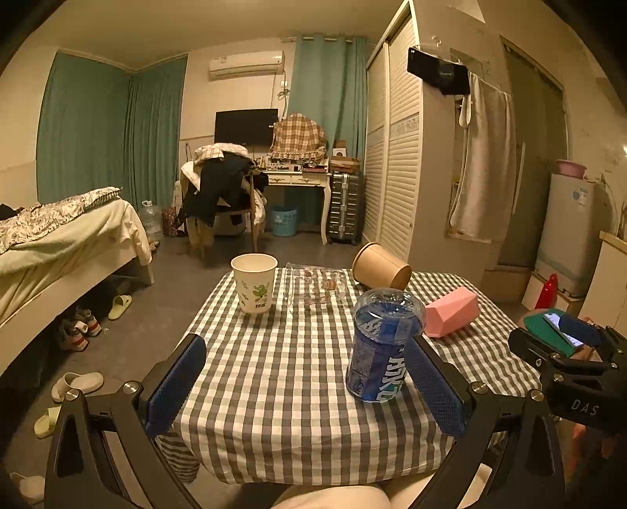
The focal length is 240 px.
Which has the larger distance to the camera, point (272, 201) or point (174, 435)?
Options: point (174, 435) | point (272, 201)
point (272, 201)
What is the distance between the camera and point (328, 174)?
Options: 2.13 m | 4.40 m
2.13 m
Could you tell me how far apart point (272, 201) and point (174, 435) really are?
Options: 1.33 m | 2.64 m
2.64 m
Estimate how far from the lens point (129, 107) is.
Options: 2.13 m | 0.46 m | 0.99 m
2.13 m
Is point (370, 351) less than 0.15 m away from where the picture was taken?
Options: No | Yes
No
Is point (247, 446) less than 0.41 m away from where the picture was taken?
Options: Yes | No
Yes
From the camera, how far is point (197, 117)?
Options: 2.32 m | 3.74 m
2.32 m
